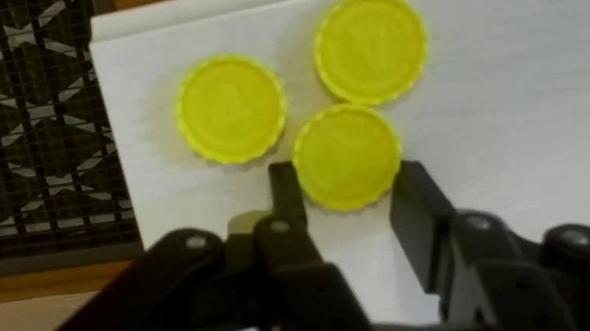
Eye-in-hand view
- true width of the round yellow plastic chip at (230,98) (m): 0.032
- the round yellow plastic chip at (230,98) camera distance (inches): 6.5
